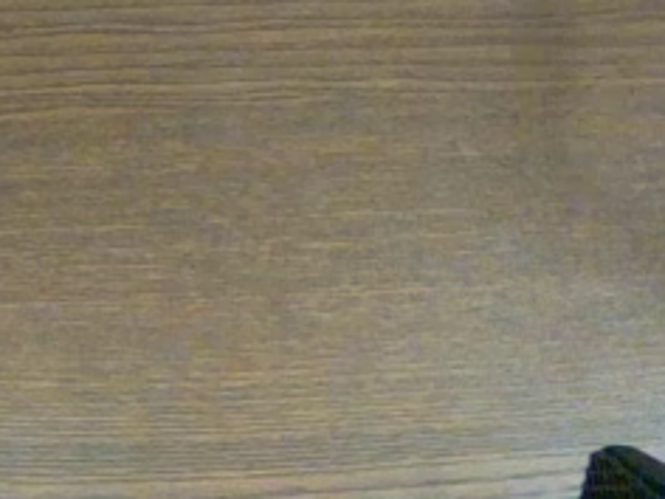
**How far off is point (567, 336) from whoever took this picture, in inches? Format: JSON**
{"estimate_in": 14.6}

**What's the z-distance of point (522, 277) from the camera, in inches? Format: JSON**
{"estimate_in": 14.4}

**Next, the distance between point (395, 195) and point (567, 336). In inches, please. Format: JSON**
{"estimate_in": 3.3}

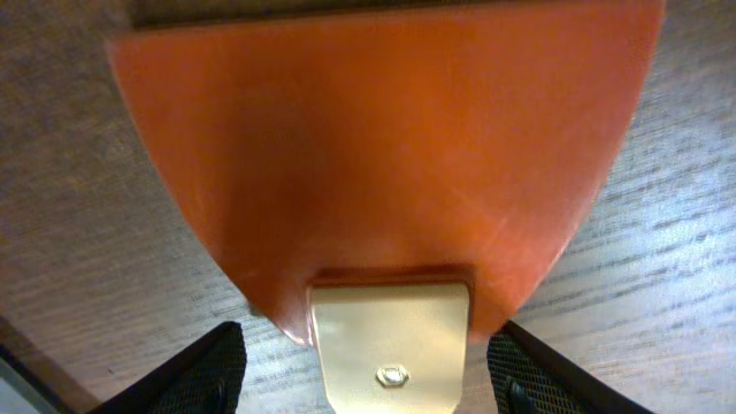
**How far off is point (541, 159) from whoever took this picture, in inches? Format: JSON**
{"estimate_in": 2.8}

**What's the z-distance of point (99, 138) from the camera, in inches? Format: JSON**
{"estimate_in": 3.3}

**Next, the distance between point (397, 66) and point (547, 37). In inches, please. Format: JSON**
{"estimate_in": 1.0}

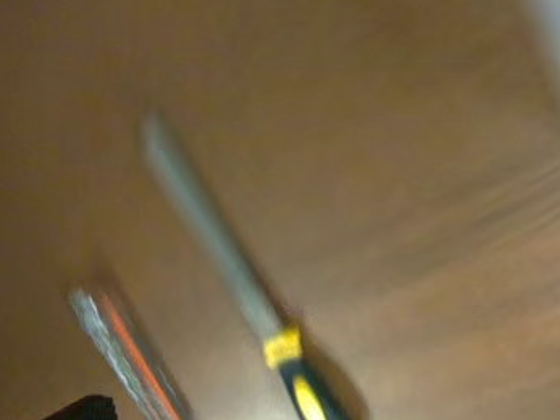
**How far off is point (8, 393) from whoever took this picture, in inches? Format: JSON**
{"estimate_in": 16.0}

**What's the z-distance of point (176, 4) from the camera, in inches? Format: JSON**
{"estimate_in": 12.2}

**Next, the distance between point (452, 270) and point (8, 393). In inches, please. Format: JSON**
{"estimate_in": 12.9}

